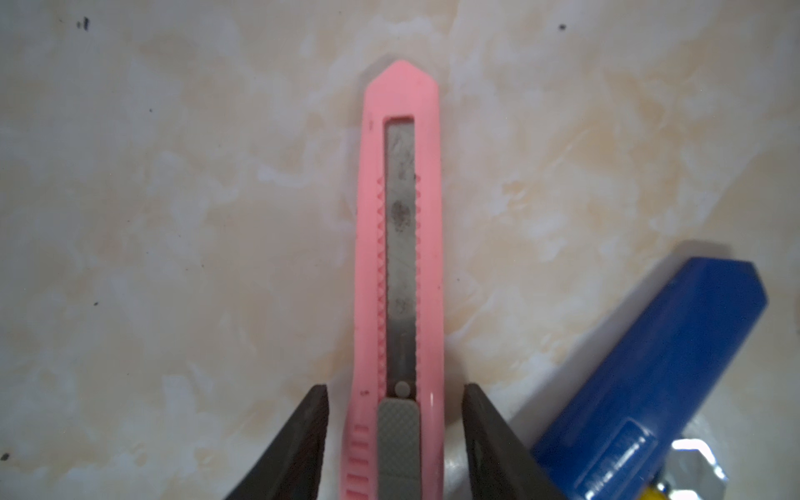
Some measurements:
Does the slim pink cutter lie closer than 180mm to the tips of the claw? (yes/no)
=> yes
